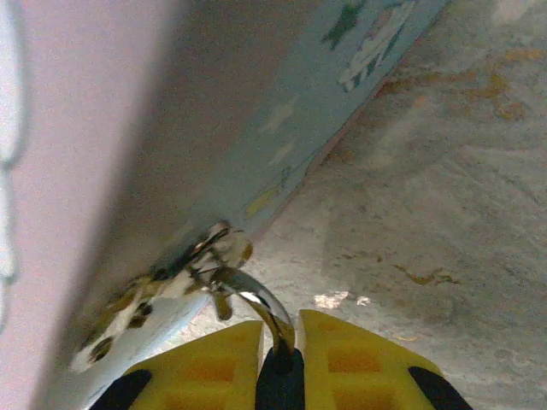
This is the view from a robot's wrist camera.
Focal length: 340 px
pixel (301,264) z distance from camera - 108 millimetres
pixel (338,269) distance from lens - 101 millimetres
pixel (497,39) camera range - 67 millimetres
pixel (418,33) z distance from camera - 71 millimetres
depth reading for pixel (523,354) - 82 millimetres
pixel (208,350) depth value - 71 millimetres
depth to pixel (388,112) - 81 millimetres
